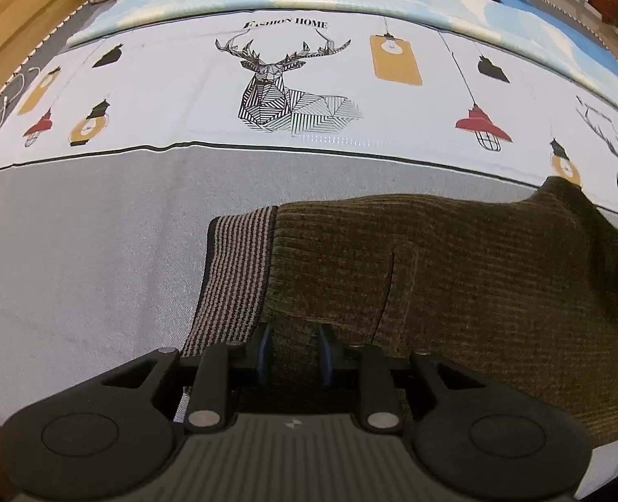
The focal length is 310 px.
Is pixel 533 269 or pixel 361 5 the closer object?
pixel 533 269

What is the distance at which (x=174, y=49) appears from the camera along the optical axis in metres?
0.340

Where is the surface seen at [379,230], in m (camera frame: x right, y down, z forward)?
(0.044, -0.013, 0.187)

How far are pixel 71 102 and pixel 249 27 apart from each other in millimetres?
292

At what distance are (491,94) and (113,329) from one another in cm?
50.3

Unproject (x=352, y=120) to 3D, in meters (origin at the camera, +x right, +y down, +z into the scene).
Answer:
(0.044, -0.130, 0.282)

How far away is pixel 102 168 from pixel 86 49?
390mm

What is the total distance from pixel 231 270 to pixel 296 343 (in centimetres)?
5.3

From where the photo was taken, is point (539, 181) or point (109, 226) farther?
point (539, 181)

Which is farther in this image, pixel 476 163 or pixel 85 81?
pixel 85 81

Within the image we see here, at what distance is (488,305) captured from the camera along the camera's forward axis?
0.193 meters

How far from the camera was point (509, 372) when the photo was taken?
0.177m

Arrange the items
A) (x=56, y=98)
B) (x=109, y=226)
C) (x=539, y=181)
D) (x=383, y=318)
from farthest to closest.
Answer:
(x=56, y=98)
(x=539, y=181)
(x=109, y=226)
(x=383, y=318)

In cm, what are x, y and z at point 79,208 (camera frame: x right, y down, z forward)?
(-23.3, -4.5, 24.4)

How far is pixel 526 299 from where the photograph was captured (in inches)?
7.83

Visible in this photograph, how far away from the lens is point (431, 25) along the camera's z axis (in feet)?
1.248

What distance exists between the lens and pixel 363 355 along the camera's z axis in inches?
3.74

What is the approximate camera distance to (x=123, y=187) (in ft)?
0.826

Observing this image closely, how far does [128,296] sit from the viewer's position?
0.215 meters

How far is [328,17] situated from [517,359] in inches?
19.39

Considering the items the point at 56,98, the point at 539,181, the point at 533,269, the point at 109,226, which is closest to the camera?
the point at 533,269

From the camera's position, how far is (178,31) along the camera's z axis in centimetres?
36.3

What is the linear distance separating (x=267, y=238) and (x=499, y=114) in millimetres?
339
